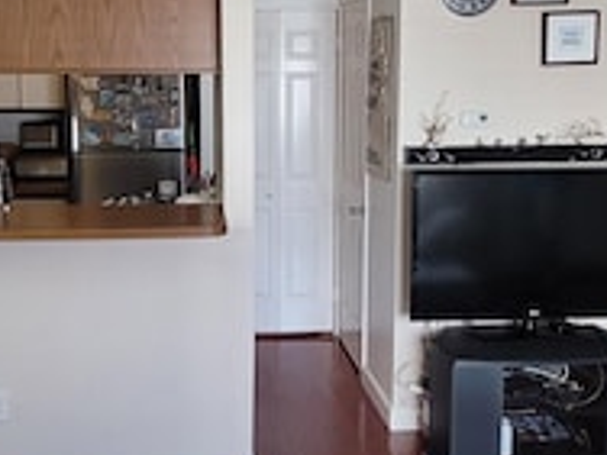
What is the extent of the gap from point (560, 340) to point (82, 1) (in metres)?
2.27

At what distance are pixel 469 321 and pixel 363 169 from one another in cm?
109

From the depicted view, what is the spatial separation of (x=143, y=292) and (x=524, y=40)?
6.17 feet

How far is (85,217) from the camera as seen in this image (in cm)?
302

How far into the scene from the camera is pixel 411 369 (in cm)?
386

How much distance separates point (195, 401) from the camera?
3.28m

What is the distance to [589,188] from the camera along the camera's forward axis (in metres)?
3.54

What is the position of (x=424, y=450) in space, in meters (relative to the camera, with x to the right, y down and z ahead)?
(0.48, 0.91, 3.70)

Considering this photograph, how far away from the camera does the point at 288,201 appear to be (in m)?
4.97

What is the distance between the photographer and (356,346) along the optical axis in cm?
469

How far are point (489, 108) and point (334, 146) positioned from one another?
1.42 m

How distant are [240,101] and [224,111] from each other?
7cm

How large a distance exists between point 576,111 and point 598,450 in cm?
136

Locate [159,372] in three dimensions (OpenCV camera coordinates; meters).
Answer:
(-0.55, 0.53, 3.23)

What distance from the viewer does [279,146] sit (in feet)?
16.1

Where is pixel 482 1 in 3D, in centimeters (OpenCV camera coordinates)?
(73, -94, 357)

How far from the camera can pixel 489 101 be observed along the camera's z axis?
367 cm

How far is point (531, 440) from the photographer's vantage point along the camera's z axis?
3604 millimetres
